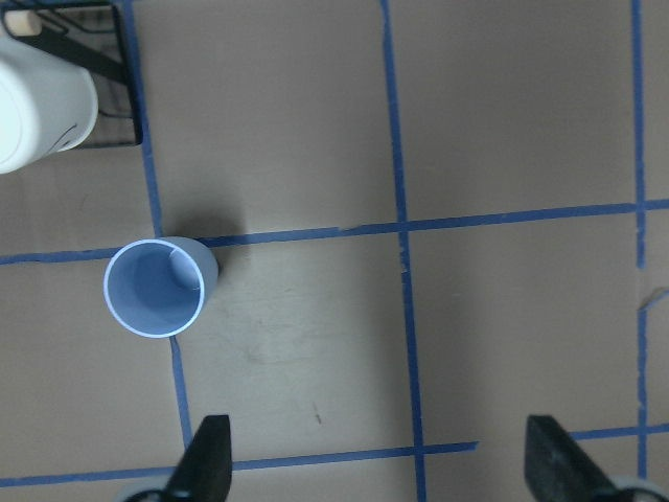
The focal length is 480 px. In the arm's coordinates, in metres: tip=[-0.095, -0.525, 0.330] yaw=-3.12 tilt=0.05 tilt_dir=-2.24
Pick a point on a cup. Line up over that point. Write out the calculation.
Cup: pixel (161, 279)
Spot straight below the gripper: (342, 285)
Offset right in the image ≈ -0.176 m
Offset up in the image ≈ 0.013 m
Image right, in the arm's axes = (cos(yaw), sin(yaw)) = (cos(-3.12), sin(-3.12)) = (-1.000, -0.022)
Image up, in the arm's axes = (-sin(yaw), cos(yaw)) = (0.022, -1.000)
Move = offset right × image right + offset up × image up = -0.176 × (-1.000, -0.022) + 0.013 × (0.022, -1.000) = (0.176, -0.009) m
Target = tip + move = (-0.095, -0.525) + (0.176, -0.009) = (0.081, -0.534) m
Distance to move = √(0.176² + (-0.009)²) = 0.176 m
Lined up before the move (within 0.02 m)? 0.176 ≥ 0.02, so no
